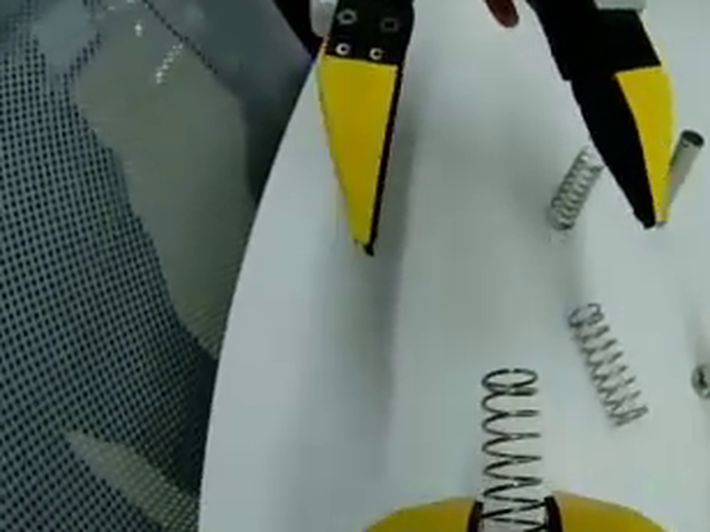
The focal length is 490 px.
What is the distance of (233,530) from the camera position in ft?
0.562

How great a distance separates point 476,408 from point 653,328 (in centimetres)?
8.9

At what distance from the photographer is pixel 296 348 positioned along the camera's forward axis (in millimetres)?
210

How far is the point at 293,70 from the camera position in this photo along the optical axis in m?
0.327

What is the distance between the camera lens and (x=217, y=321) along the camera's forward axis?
25.5 centimetres

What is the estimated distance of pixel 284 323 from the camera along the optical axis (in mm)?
218

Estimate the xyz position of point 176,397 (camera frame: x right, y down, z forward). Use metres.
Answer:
(-0.092, 0.062, 0.225)

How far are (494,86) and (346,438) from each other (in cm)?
23.0

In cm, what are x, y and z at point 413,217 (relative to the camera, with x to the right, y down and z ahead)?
(2.9, -2.4, 23.8)

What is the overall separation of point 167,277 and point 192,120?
0.088 m

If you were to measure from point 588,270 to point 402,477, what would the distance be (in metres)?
0.126

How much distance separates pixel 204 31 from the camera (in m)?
0.263

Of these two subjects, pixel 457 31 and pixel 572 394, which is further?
pixel 457 31

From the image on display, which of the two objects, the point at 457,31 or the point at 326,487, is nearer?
the point at 326,487

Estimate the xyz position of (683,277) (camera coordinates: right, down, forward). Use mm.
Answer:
(155, 4, 195)

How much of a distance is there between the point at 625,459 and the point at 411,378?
93mm

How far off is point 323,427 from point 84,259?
0.428ft

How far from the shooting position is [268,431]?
192 mm

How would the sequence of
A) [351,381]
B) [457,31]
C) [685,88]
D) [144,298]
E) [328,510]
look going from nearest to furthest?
[328,510], [351,381], [144,298], [685,88], [457,31]

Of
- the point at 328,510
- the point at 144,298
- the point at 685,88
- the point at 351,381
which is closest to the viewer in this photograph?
the point at 328,510

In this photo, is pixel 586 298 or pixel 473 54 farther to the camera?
pixel 473 54

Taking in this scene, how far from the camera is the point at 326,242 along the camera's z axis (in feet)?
0.782

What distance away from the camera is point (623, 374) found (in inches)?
6.96
